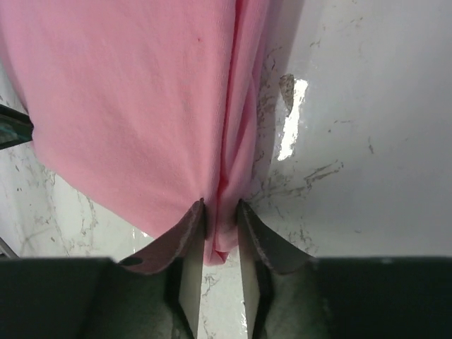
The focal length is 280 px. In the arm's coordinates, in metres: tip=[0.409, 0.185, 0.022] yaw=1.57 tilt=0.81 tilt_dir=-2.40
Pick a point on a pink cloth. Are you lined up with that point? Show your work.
Pink cloth: pixel (137, 90)
Where the gripper would land if it went straight down: (221, 208)
Gap right in the picture ≈ -0.059 m
Gap up in the picture ≈ 0.061 m
Picture right, in the arm's axes = (cos(yaw), sin(yaw)) = (cos(1.57), sin(1.57)) = (0.001, 1.000)
Picture up, in the arm's axes = (-sin(yaw), cos(yaw)) = (-1.000, 0.001)
Move = gap right × picture right + gap up × picture up = -0.059 × (0.001, 1.000) + 0.061 × (-1.000, 0.001) = (-0.061, -0.059) m
New position = tip + move = (0.409, 0.185) + (-0.061, -0.059) = (0.348, 0.126) m
Distance to move = √((-0.061)² + (-0.059)²) = 0.085 m
Lined up (within 0.02 m)? 0.085 ≥ 0.02, so no
